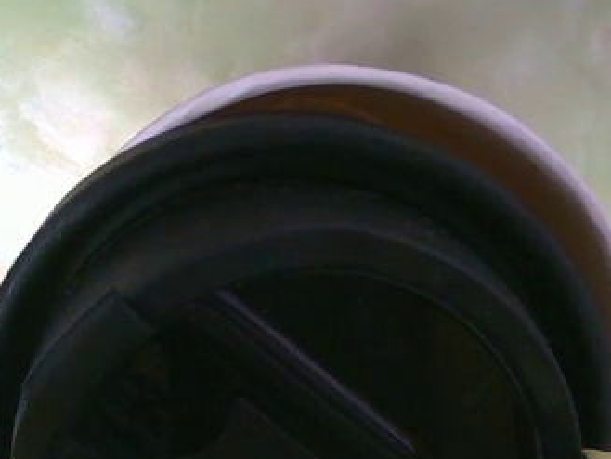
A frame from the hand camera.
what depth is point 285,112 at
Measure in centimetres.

9.2 centimetres

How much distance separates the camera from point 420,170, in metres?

0.091 metres

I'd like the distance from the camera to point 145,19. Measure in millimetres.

197 millimetres

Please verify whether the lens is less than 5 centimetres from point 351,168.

no

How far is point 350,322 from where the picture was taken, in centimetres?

8.3 centimetres

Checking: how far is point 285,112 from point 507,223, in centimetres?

3.2 centimetres

